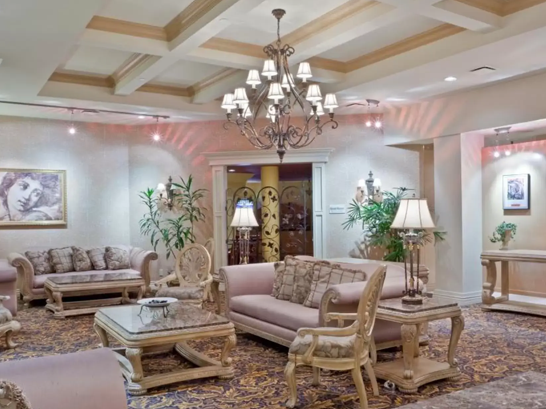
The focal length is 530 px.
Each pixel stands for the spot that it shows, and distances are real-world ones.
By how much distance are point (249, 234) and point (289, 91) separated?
15.0 feet

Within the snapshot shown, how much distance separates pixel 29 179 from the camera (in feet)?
28.1

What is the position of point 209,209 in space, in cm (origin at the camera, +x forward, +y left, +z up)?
(898, 108, -9)

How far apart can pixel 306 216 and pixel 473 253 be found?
3.45 metres

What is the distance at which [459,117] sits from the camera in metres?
7.21

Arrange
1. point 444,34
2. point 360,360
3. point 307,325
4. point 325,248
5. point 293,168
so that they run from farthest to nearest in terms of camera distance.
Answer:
point 293,168 > point 325,248 > point 444,34 > point 307,325 > point 360,360

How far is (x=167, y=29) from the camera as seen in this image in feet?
17.4

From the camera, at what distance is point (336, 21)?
5142mm

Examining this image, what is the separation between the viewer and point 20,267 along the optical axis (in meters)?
7.57

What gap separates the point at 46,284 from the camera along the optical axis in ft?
23.4

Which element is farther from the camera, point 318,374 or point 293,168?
point 293,168

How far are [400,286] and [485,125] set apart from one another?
324cm

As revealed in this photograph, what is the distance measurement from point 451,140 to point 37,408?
6594mm

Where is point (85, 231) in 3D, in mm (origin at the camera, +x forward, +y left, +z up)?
(8991, 3197, -468)

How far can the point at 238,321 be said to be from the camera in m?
5.48

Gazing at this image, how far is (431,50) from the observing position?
550 centimetres

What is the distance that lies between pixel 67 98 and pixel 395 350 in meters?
5.33

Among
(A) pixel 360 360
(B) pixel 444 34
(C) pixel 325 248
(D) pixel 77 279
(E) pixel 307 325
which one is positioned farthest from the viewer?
(C) pixel 325 248

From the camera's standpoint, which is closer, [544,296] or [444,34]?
[444,34]

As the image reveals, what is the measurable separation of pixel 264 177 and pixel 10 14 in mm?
6896

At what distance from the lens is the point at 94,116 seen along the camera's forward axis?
8.73 metres

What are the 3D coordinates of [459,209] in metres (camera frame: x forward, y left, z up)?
(7.29, -2.60, -0.07)

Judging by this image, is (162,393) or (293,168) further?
(293,168)
